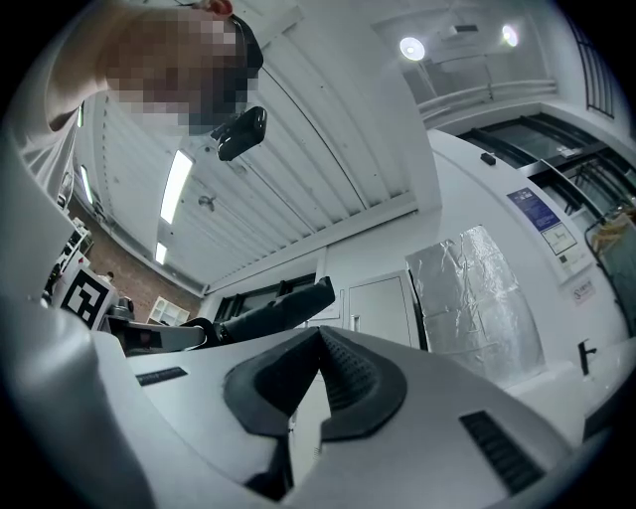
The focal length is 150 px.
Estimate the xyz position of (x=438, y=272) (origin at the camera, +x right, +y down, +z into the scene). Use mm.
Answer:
(532, 85, 563)

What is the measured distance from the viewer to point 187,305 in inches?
143.25

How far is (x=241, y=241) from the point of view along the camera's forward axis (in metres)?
2.210

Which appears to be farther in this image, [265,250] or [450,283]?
[265,250]

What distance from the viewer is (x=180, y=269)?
11.618 ft

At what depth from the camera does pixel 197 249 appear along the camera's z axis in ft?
8.389

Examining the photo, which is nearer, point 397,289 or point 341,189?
point 397,289

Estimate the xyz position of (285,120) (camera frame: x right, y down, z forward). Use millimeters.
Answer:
(-282, -1115, 997)

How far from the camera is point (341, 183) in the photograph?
1.395 metres

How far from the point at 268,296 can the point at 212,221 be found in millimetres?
1607

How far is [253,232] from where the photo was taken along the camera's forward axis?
2.035 m

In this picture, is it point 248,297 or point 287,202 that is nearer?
point 287,202

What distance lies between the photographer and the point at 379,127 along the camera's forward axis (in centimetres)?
96.0

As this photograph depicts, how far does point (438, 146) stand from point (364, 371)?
2702mm

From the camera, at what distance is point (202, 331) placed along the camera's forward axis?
0.539 ft

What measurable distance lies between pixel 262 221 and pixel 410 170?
5.622 feet

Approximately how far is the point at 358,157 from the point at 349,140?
0.170 m
